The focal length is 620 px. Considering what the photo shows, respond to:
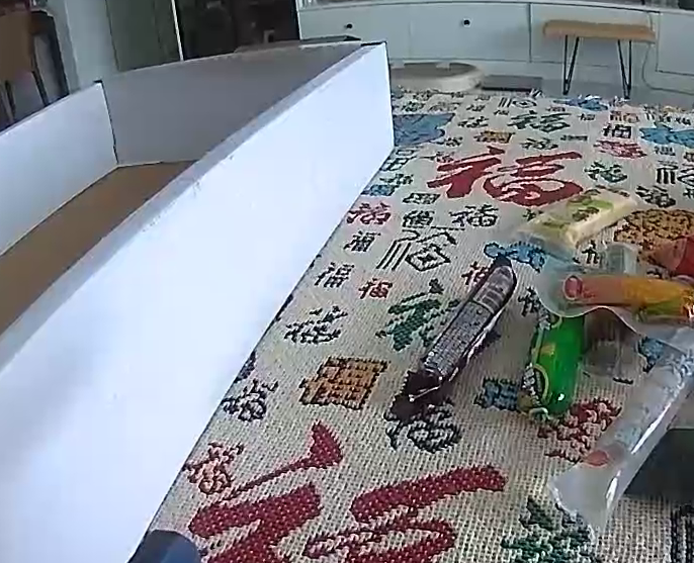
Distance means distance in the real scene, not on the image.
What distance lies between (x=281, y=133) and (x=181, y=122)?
11.08 inches

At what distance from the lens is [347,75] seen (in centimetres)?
41.7

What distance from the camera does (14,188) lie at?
19.03 inches

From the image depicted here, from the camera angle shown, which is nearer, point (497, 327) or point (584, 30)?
point (497, 327)

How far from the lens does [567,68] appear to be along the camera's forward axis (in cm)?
259.5

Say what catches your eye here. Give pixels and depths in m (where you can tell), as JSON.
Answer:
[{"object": "dark bar", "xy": [468, 335], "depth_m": 0.276}, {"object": "long white cardboard box", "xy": [129, 360], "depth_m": 0.218}, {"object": "green packet", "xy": [554, 365], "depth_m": 0.244}, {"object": "long clear wrapper", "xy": [656, 415]}]

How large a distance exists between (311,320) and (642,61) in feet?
8.833

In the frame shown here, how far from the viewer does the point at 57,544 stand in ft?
0.579

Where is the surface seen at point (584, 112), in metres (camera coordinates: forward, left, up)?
(0.609, -0.242, 0.184)

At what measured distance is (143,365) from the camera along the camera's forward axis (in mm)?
226

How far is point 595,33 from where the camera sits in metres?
2.338

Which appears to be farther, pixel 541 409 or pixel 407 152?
pixel 407 152

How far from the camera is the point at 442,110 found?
0.647 metres

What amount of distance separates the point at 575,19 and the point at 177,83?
2464 mm

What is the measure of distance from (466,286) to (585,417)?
11.9cm

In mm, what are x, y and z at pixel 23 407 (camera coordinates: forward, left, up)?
(168, 99, -34)

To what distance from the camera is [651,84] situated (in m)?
2.484

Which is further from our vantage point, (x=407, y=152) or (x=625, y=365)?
(x=407, y=152)
